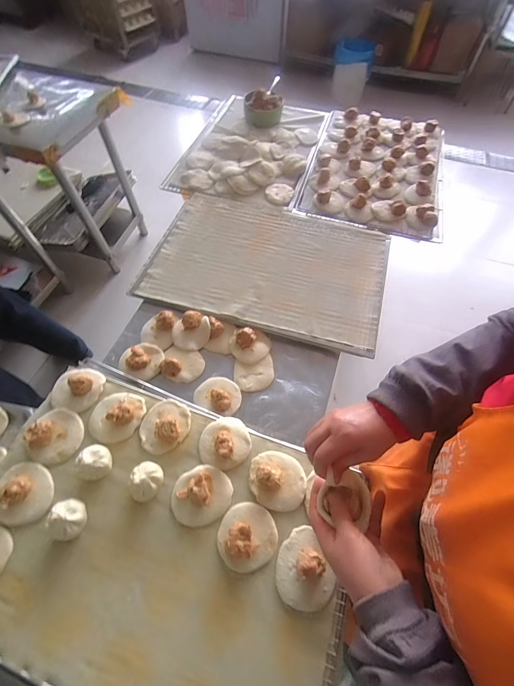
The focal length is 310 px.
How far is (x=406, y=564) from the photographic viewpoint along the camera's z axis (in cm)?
37.6

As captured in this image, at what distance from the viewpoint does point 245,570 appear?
19.07 inches

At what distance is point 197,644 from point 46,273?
1875 mm

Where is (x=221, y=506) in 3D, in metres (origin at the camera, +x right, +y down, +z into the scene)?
(-0.057, 0.263, 0.518)

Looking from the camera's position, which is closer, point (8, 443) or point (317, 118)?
point (8, 443)

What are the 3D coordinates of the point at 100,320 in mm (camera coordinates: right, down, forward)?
(-905, -141, 1819)

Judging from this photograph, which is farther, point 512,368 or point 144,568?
point 144,568

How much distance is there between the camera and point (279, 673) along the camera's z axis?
1.442 feet

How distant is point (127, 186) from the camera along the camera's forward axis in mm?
1696

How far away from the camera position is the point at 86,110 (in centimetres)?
121.7

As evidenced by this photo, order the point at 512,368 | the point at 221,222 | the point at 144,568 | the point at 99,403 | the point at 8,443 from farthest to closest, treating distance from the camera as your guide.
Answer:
1. the point at 221,222
2. the point at 8,443
3. the point at 99,403
4. the point at 144,568
5. the point at 512,368

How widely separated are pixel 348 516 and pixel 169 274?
65.9 centimetres

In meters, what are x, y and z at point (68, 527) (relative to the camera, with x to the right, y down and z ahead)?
(-0.279, 0.270, 0.478)

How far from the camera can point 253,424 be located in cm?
63.7

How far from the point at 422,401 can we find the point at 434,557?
0.519 ft

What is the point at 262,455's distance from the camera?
556 mm

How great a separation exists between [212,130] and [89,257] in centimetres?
95.1

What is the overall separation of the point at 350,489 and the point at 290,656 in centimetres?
25.9

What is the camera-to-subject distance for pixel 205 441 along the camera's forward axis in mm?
567

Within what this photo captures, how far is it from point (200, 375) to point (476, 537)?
539mm

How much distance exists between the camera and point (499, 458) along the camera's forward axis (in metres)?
0.238

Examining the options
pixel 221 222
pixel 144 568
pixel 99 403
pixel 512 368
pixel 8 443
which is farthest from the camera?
pixel 221 222

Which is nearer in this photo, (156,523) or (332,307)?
(156,523)
